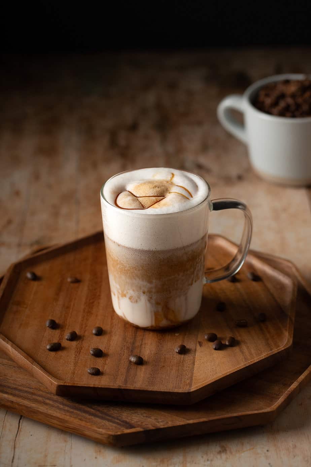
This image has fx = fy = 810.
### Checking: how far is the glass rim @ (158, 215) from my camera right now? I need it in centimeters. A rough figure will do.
around 59 cm

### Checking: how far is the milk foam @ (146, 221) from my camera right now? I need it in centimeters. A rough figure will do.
around 59 cm

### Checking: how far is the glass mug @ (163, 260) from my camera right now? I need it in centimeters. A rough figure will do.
around 61 cm

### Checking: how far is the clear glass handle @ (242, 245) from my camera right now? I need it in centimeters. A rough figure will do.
around 68 cm

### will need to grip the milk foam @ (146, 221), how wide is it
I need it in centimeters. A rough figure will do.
around 8 cm

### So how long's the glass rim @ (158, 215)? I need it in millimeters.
around 80 mm

